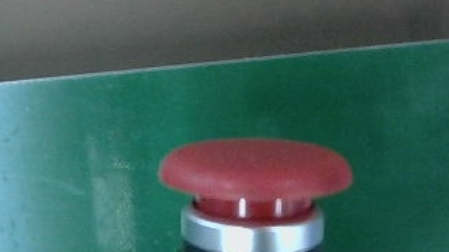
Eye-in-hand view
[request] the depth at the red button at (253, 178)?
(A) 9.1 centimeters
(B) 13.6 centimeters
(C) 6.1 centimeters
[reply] B
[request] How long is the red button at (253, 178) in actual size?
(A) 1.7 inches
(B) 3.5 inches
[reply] A
